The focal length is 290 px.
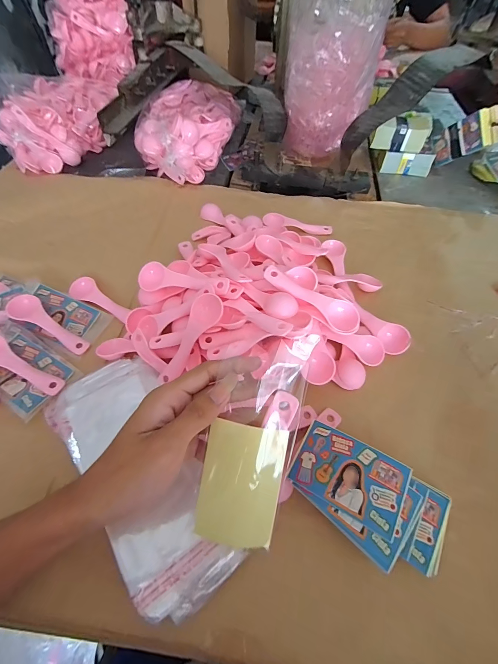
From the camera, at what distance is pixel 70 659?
76.7 cm

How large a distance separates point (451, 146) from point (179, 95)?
550 mm

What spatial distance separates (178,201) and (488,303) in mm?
499

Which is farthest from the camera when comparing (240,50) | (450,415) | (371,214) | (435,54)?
(240,50)

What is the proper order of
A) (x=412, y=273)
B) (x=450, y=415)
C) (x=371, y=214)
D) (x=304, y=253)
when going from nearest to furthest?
(x=450, y=415) → (x=304, y=253) → (x=412, y=273) → (x=371, y=214)

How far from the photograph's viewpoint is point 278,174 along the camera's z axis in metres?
0.54

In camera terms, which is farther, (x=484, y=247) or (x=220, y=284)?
(x=484, y=247)

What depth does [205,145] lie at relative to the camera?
20.29 inches

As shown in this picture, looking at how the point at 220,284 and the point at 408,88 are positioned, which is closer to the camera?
the point at 220,284

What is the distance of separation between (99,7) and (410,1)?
1.31 m

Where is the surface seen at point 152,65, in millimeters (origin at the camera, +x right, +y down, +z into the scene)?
(-196, -541, 587)

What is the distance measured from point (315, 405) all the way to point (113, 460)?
208 millimetres

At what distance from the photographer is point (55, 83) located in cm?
57.5

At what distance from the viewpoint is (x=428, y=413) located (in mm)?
315

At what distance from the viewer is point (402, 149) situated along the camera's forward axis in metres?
0.56

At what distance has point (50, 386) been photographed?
0.32 meters

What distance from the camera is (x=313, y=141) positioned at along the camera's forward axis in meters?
0.53

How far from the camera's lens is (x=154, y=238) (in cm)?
47.0

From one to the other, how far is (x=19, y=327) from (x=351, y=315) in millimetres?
400

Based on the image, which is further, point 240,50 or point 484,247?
point 240,50

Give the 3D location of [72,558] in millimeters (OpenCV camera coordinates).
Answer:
(-140, 179, 229)

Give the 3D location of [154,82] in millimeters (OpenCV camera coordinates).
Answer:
(-194, -511, 594)

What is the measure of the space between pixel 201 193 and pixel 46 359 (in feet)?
1.23
